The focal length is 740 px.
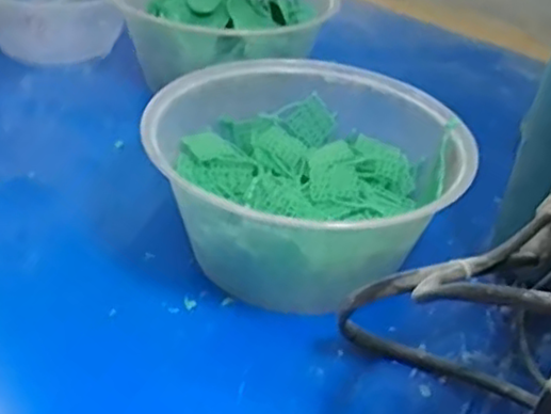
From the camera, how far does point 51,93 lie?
1.799 ft

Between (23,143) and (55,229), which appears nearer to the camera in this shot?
(55,229)

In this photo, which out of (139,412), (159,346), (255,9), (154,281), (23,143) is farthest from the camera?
(255,9)

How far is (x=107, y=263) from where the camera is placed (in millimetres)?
396

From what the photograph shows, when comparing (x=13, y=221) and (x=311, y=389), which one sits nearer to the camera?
(x=311, y=389)

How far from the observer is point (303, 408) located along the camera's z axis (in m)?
0.326

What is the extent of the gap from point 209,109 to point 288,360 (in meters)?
0.157

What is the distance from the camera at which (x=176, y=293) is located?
0.379 meters

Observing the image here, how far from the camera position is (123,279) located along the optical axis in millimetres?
386

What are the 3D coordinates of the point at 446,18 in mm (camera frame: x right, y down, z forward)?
(176, -194, 756)

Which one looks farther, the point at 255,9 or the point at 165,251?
the point at 255,9

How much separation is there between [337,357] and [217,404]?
0.064m

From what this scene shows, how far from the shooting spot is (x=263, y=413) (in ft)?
1.056

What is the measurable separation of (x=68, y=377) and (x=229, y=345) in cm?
7.5

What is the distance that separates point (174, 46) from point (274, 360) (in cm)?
26.2

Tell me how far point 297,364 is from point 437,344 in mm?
73

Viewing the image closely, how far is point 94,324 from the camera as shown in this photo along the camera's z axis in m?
0.356

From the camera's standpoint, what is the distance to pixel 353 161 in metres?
0.412

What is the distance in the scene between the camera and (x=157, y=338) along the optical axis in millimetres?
353

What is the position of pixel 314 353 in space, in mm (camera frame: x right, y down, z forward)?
(19, 70, 353)

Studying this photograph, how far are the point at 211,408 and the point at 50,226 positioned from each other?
6.20 inches

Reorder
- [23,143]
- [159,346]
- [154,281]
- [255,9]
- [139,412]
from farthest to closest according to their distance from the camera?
1. [255,9]
2. [23,143]
3. [154,281]
4. [159,346]
5. [139,412]

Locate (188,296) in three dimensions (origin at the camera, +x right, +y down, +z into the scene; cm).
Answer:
(-4.5, 4.6, 37.8)
